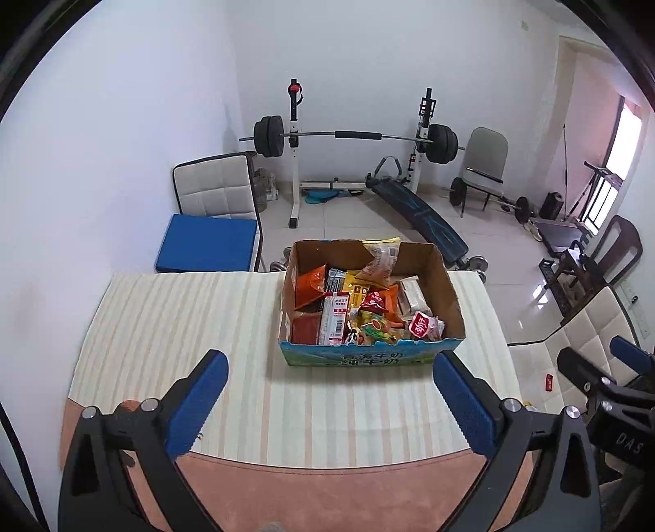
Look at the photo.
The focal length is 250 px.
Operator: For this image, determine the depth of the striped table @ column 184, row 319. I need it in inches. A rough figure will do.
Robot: 21 inches
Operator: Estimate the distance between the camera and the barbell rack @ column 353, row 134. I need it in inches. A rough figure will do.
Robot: 61 inches
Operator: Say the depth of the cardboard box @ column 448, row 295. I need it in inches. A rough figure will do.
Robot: 19 inches
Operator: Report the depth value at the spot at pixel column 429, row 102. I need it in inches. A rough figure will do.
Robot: 53 inches
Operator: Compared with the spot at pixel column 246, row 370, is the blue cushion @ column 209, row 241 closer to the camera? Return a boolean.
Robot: false
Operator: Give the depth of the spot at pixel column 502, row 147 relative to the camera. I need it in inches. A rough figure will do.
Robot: 59 inches
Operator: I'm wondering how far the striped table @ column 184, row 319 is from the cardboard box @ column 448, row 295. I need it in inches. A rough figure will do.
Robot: 24 inches
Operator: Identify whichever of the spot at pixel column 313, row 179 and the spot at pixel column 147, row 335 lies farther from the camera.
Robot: the spot at pixel column 313, row 179
